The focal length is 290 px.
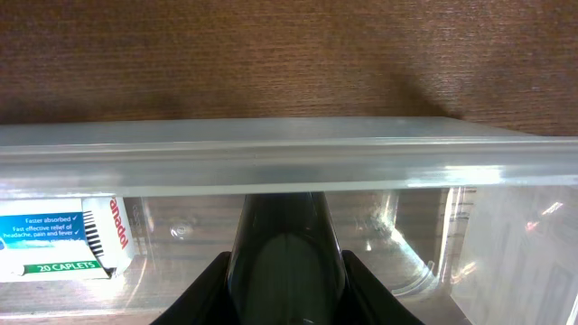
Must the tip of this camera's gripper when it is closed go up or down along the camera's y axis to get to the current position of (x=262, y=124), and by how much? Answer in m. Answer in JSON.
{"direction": "up", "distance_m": 0.052}

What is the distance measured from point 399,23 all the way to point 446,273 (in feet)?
0.467

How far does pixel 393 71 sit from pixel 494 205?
78mm

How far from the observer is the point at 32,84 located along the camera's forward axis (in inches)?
5.35

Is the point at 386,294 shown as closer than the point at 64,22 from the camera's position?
Yes

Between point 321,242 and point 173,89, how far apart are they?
10.5 cm

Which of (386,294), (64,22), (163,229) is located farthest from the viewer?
(163,229)

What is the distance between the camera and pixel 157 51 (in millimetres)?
133

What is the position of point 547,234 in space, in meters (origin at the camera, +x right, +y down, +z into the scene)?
(0.096, 0.027, 0.108)

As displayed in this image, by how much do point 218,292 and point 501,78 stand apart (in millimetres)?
160

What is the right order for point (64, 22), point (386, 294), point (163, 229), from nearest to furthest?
point (386, 294)
point (64, 22)
point (163, 229)

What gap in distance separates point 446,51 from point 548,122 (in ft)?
0.228

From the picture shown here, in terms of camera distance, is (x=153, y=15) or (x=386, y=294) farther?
(x=153, y=15)

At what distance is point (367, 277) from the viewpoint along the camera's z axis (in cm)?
7.4

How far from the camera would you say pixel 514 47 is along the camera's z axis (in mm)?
140

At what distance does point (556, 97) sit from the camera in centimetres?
14.7

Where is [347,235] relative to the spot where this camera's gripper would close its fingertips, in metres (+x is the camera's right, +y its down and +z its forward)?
(0.033, 0.007, 0.069)

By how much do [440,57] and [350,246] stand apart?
0.355 ft

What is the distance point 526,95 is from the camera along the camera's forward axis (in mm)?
146

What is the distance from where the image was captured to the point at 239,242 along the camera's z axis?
80mm

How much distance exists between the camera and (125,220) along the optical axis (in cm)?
14.3

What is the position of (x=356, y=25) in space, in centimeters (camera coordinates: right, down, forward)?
(3.0, -6.3, 13.3)

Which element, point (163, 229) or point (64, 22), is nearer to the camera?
point (64, 22)

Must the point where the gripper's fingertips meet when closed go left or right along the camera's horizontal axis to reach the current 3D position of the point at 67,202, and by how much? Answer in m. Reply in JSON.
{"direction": "left", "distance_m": 0.087}

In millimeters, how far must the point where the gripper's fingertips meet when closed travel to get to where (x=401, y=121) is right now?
85

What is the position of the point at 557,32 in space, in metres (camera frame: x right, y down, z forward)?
(0.128, -0.062, 0.138)

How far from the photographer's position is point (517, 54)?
0.462ft
